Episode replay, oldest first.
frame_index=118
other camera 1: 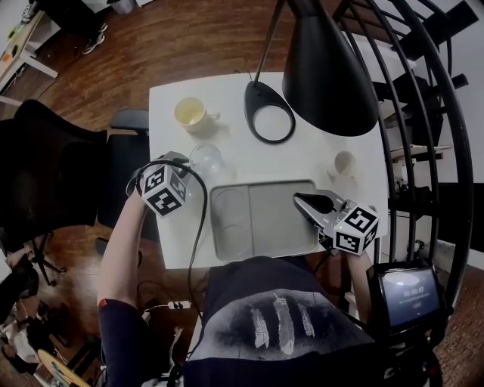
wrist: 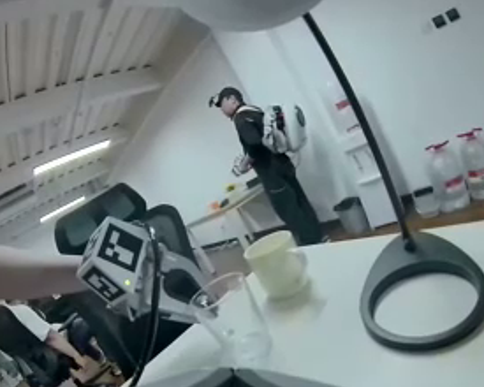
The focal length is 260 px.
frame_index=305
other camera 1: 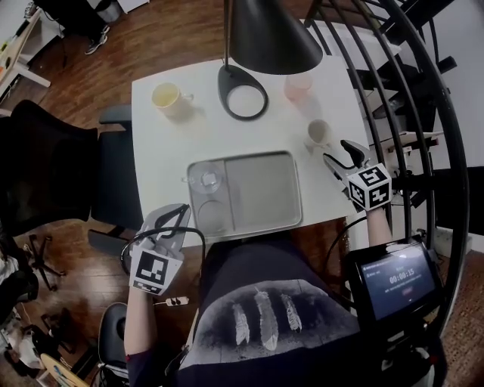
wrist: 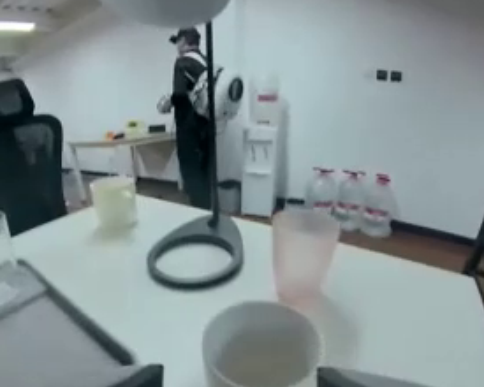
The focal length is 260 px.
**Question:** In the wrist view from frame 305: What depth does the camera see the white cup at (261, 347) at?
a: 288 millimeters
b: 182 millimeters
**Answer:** b

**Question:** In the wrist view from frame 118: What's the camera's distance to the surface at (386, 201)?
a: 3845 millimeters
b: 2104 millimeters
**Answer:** b

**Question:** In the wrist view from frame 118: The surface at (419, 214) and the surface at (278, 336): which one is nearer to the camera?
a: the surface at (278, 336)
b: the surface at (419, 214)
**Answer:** a

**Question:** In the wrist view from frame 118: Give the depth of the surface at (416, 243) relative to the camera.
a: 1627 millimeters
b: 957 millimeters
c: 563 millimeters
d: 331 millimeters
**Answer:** d

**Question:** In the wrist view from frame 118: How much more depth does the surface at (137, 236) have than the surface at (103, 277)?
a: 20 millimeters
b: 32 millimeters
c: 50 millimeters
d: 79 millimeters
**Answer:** c

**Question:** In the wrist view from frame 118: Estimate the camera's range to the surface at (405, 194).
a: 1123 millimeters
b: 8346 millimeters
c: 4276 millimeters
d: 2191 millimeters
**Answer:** d

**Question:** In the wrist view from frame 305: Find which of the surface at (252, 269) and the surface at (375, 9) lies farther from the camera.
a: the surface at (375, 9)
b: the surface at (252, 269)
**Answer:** a

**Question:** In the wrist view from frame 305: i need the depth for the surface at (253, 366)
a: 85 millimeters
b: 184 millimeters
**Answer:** b

